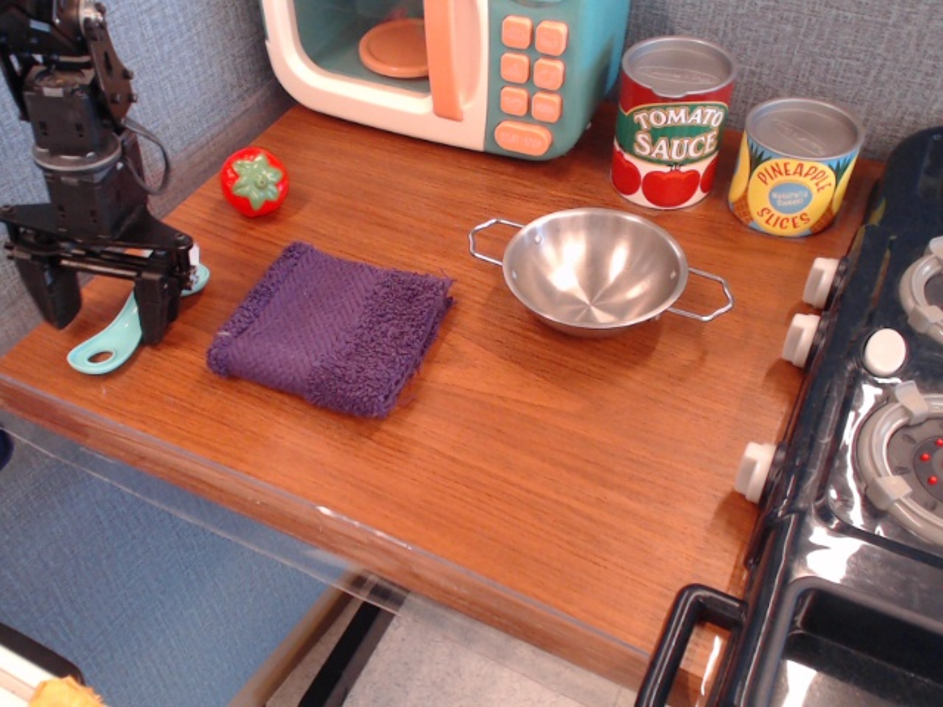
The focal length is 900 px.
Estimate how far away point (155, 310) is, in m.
0.470
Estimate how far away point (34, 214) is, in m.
0.461
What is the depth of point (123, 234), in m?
0.455
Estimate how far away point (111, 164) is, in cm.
42.6
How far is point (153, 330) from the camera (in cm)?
48.1
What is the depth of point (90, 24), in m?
0.380
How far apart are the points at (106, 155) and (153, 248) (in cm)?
5.0
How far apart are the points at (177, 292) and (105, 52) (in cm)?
13.7
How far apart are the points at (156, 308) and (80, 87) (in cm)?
11.7
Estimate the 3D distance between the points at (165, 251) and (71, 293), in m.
0.085
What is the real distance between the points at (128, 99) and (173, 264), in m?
0.085
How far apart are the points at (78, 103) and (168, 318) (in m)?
0.135
